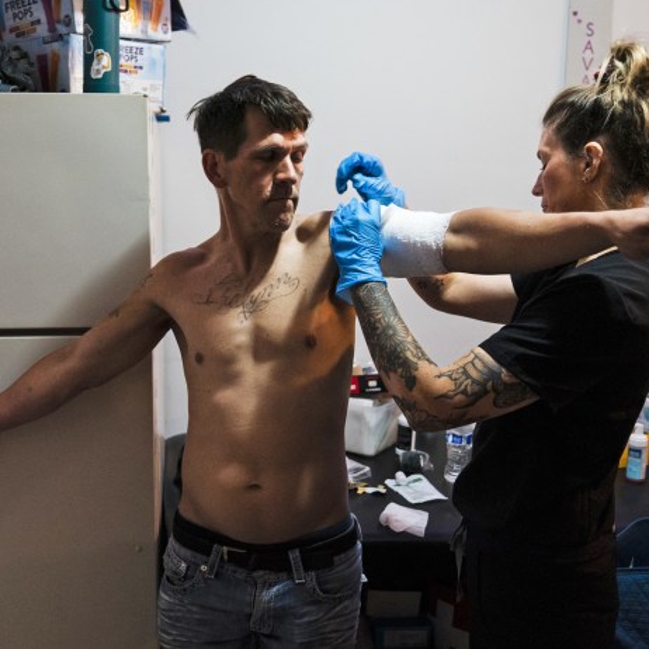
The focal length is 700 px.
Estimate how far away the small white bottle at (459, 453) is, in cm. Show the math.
Edge pixels: (460, 426), (454, 482)
True span ≈ 18.0 cm
Span in the image = √((460 − 454)² + (482 − 426)²) = 56 px
Depth = focal length × true span / span in the image = 700 × 18.0 / 56 = 225.0 cm
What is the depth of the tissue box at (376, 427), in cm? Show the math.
Edge pixels: (372, 398), (372, 456)
True span ≈ 19.3 cm
Span in the image = 456 − 398 = 58 px
Depth = focal length × true span / span in the image = 700 × 19.3 / 58 = 232.9 cm
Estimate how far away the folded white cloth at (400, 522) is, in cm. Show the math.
Edge pixels: (380, 513), (427, 526)
True span ≈ 13.1 cm
Span in the image = √((427 − 380)² + (526 − 513)²) = 49 px
Depth = focal length × true span / span in the image = 700 × 13.1 / 49 = 187.1 cm
